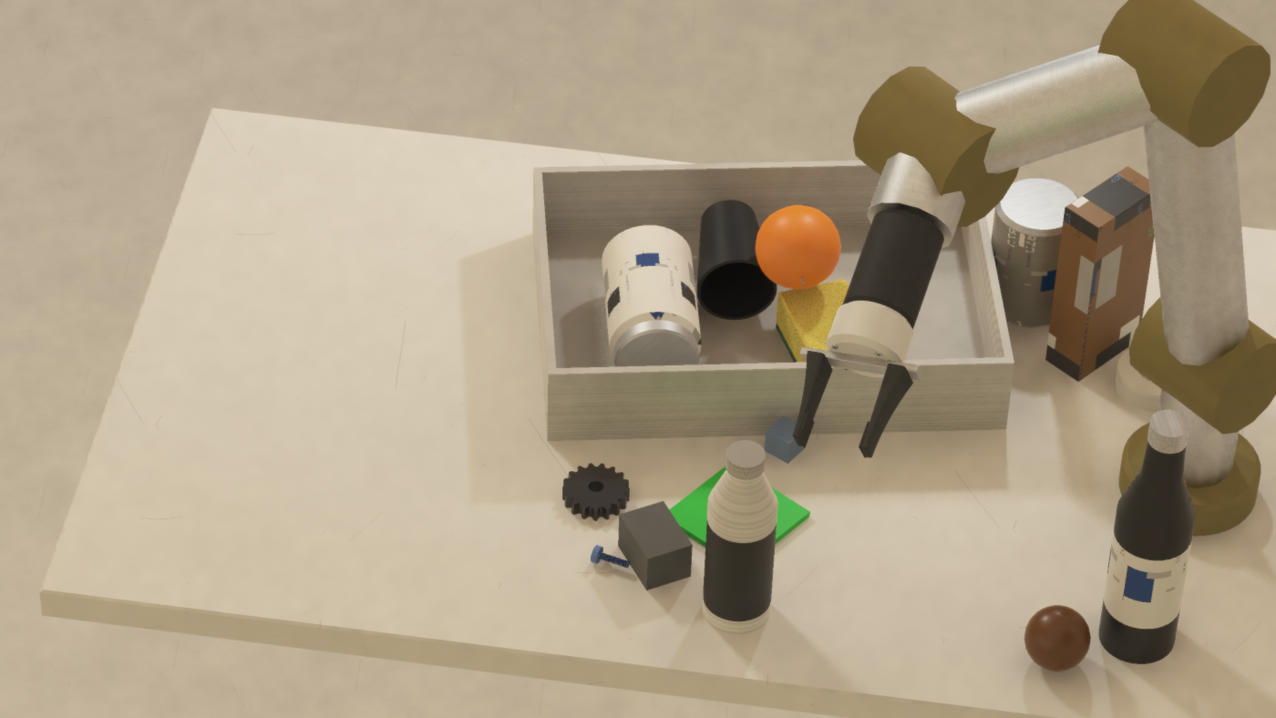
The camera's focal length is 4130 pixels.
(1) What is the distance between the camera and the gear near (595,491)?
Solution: roughly 3.3 meters
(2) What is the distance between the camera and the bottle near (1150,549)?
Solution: roughly 3.1 meters
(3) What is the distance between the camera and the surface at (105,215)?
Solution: roughly 4.7 meters
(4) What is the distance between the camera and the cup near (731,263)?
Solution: roughly 3.5 meters
